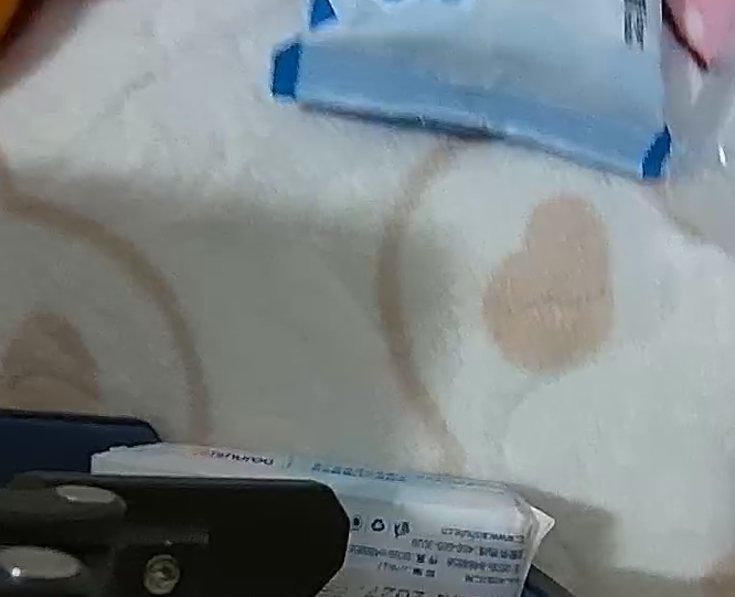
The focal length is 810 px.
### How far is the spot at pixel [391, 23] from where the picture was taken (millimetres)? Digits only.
159

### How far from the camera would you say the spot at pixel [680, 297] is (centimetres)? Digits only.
17.0

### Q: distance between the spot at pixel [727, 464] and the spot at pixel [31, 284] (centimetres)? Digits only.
15.3

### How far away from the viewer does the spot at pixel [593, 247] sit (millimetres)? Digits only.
173

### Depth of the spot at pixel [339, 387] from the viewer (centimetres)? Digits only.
16.8

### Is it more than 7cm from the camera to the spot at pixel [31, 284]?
Yes

